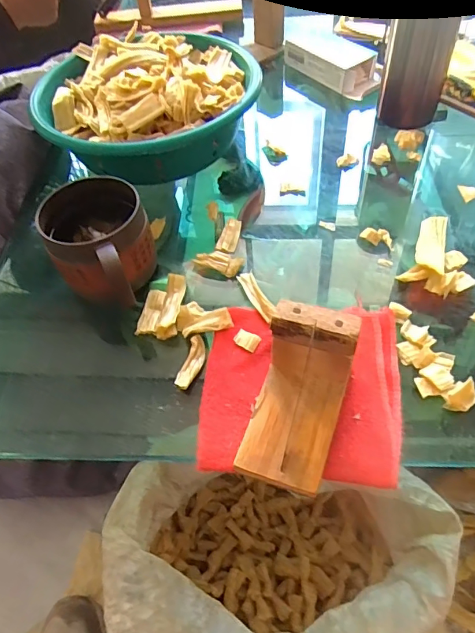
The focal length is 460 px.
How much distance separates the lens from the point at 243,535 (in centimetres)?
63.7

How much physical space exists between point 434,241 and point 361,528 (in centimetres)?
40.7

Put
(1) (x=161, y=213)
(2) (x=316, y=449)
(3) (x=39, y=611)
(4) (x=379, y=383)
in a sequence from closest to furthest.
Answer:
1. (2) (x=316, y=449)
2. (4) (x=379, y=383)
3. (3) (x=39, y=611)
4. (1) (x=161, y=213)

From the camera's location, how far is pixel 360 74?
64.8 centimetres

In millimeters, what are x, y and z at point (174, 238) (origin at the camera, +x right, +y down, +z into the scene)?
(-154, -190, 1126)

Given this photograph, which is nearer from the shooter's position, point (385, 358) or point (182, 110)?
point (385, 358)

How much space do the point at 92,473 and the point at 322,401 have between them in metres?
0.490

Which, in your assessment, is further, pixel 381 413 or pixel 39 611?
pixel 39 611

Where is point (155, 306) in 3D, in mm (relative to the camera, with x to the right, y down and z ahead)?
(-77, -9, 434)

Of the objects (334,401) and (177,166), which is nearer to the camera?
(334,401)

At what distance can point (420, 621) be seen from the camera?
1.235 ft

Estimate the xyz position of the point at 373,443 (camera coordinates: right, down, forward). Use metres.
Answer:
(0.101, 0.094, 0.340)

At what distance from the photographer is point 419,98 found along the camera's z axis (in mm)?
568

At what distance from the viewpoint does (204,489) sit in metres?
0.662

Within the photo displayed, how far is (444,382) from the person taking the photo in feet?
1.182

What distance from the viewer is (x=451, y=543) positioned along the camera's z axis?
15.79 inches

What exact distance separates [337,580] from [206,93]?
24.12 inches

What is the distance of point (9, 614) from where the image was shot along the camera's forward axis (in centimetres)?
64.7

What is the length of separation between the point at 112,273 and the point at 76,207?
0.405 feet

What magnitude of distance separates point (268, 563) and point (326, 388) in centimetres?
35.5

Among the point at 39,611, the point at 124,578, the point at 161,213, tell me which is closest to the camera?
the point at 124,578

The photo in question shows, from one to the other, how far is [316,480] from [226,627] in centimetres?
26.2

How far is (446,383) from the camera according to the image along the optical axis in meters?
0.360
